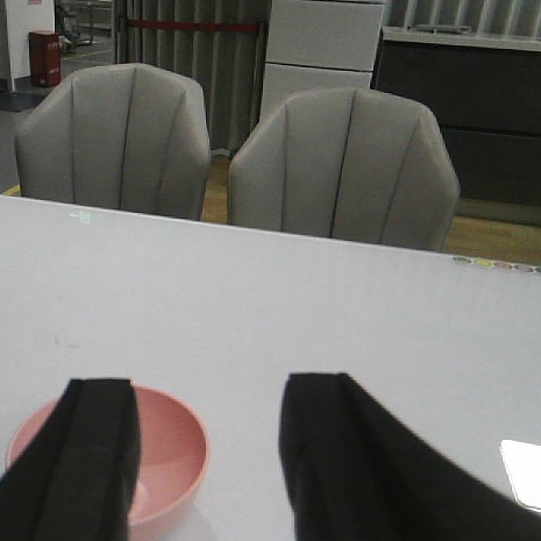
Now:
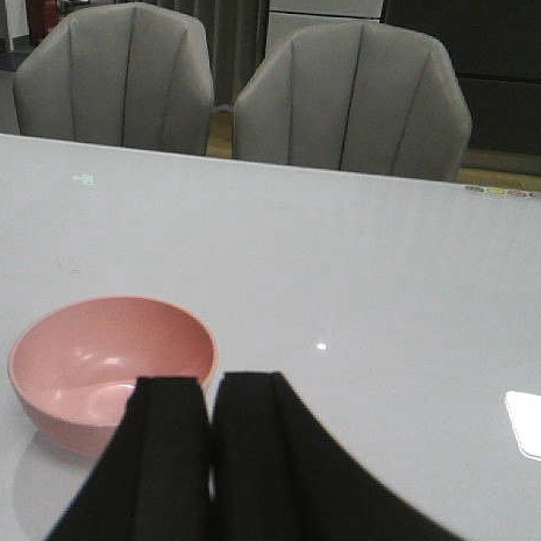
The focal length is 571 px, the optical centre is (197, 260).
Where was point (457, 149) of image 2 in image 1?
[446, 213]
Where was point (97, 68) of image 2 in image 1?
[97, 125]
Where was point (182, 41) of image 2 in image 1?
[180, 103]
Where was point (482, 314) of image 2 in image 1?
[467, 398]
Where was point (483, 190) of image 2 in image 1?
[470, 261]
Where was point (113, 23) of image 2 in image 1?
[114, 84]
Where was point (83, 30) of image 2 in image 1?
[84, 90]
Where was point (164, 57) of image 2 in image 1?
[163, 117]
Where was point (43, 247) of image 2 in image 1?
[41, 319]
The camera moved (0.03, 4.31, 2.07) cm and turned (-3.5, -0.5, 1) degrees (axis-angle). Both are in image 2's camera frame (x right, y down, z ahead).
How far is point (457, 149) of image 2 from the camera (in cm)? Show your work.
Match in image 1: (446, 213)
Lens distortion: small
With the camera's turn undone = (446, 213) rotated by (3.5, 0.5, -1) degrees = (453, 173)
Disparity in y = 173 − 149 = 24 px
Pixels from centre = 173 − 260 = -87 px
Depth = (focal length × move down − pixels from centre × move ahead) ÷ disparity = (571 × 4.31 − (-87) × 2.07) ÷ 24 = (2461.01 − (-180.09)) ÷ 24 = 2641.1 ÷ 24 = 110.0 cm
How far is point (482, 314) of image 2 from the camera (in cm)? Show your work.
Match in image 1: (467, 398)
Lens distortion: small
With the camera's turn undone = (467, 398) rotated by (3.5, 0.5, -1) degrees = (472, 357)
Disparity in y = 357 − 314 = 43 px
Pixels from centre = 357 − 260 = 97 px
Depth = (focal length × move down − pixels from centre × move ahead) ÷ disparity = (571 × 4.31 − 97 × 2.07) ÷ 43 = (2461.01 − 200.79) ÷ 43 = 2260.22 ÷ 43 = 52.6 cm
